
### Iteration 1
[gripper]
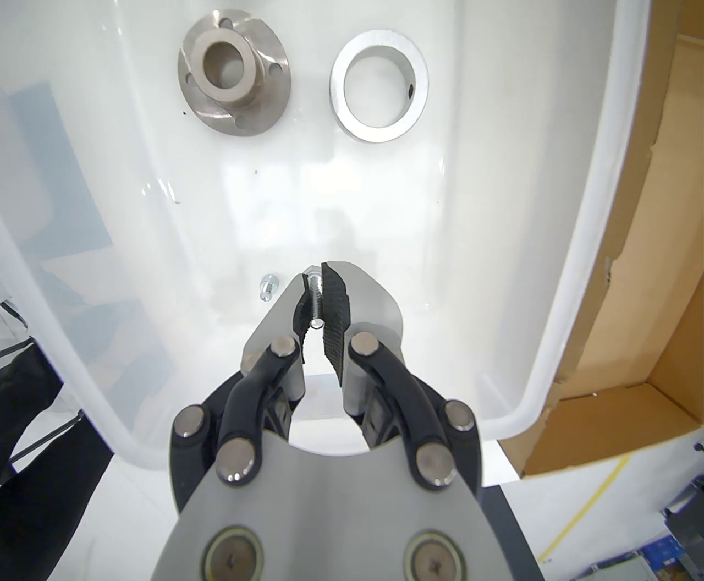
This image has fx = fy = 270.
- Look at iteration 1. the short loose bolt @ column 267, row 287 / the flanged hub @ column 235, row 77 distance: 12 centimetres

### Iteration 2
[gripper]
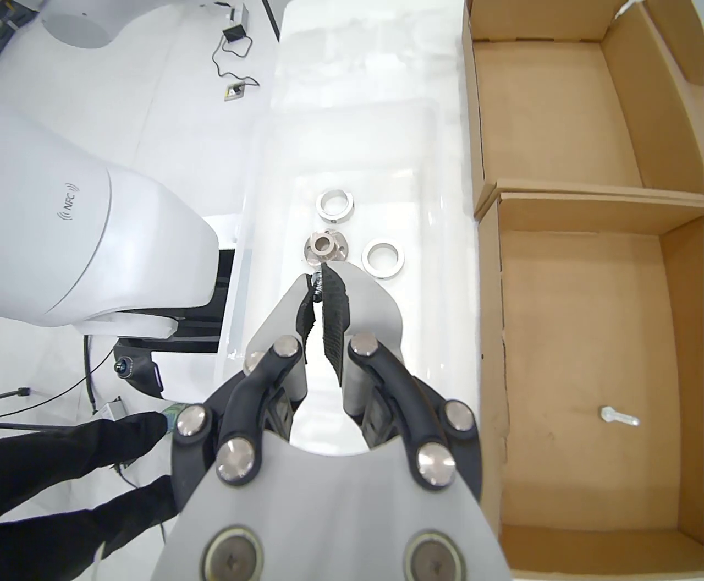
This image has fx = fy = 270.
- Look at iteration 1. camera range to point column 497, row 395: 13 centimetres
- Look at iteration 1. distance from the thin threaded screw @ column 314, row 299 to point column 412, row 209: 9 centimetres
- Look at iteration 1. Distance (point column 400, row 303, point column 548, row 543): 412 centimetres
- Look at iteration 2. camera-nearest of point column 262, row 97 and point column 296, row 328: point column 296, row 328
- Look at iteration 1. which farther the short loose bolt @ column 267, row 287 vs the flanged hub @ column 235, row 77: the short loose bolt
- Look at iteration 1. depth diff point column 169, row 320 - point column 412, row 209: 3 centimetres
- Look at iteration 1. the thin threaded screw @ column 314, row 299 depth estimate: 13 centimetres
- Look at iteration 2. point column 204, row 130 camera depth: 137 centimetres
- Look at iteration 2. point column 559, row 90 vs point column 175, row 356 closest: point column 559, row 90
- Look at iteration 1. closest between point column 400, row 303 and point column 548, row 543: point column 400, row 303
